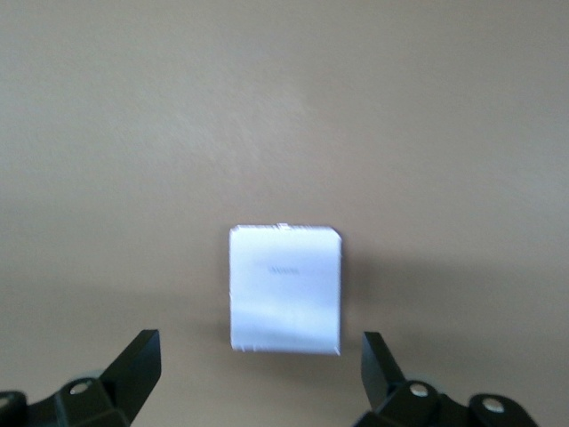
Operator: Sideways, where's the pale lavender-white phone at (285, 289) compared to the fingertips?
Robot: 1.1 cm right
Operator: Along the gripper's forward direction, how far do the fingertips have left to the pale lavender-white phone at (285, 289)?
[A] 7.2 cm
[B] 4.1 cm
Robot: [A] 7.2 cm
